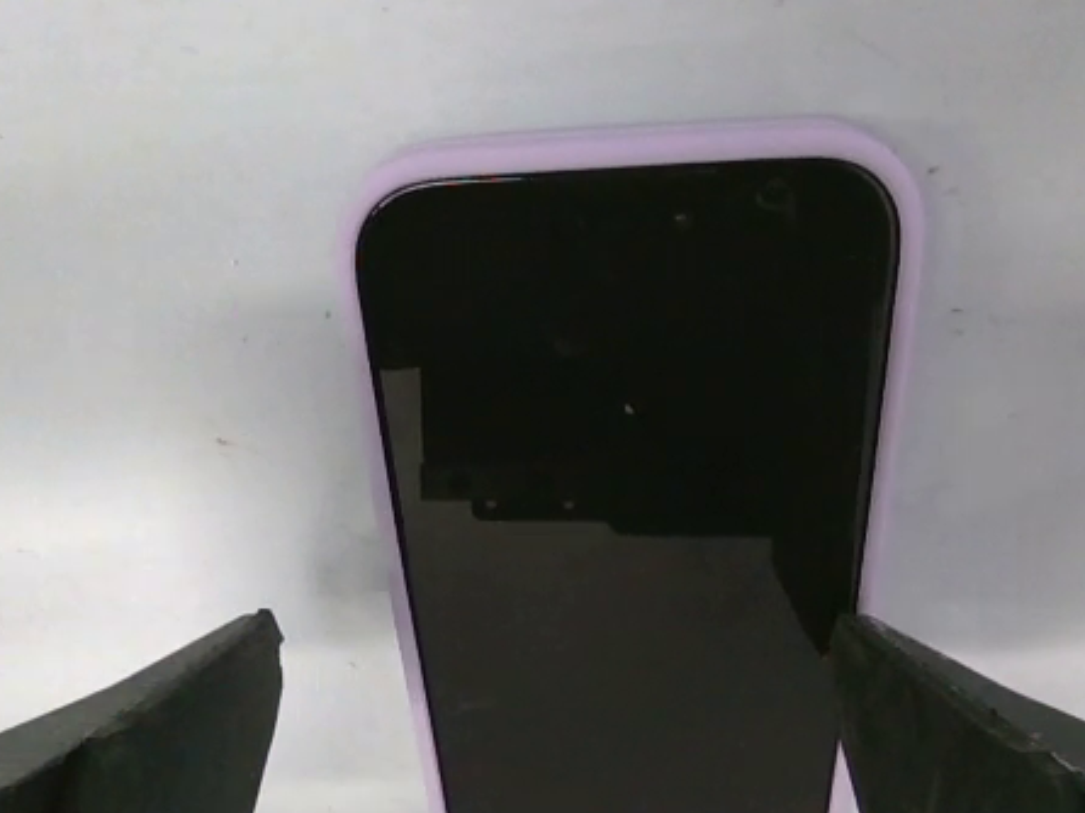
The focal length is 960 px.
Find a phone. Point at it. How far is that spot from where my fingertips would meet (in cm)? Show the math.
Where the fingertips would meet: at (552, 629), depth ≈ 14.9 cm
Phone: at (623, 539), depth ≈ 14.7 cm
Ahead = object depth − fingertip depth = 14.7 − 14.9 = -0.2 cm
Right of the fingertips ≈ 1.1 cm
Down from the fingertips ≈ -1.4 cm
Total distance = √(ahead² + right² + down²) = √((-0.2)² + 1.1² + (-1.4)²) = 1.8 cm
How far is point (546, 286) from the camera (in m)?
0.127
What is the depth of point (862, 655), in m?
0.133
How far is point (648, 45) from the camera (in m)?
0.117
